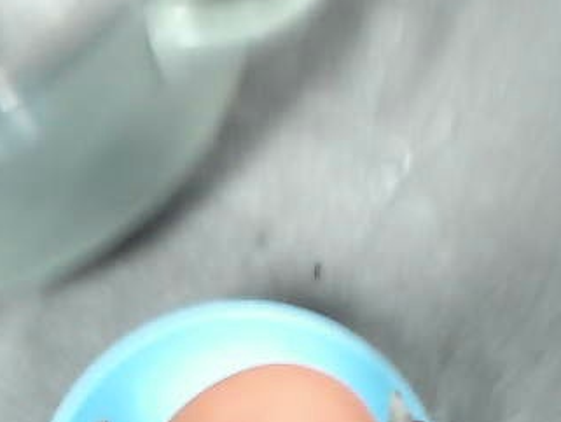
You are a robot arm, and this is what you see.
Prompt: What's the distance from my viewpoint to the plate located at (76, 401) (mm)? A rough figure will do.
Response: 226 mm.

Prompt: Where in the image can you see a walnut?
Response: Not in the image.

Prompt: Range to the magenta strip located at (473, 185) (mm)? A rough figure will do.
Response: Not in view.

